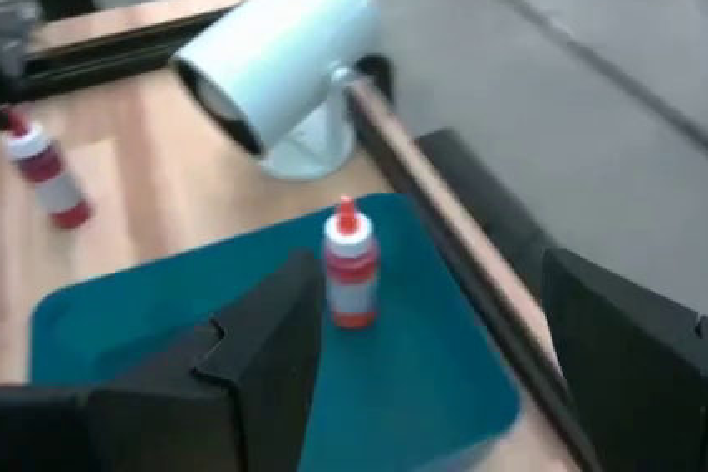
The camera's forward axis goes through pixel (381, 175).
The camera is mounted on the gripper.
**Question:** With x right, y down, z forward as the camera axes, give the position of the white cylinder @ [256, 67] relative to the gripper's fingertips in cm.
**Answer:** (-10.4, -9.9, 29.0)

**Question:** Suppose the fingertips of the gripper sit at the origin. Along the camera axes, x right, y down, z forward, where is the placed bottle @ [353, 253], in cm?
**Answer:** (-2.8, 3.0, 22.5)

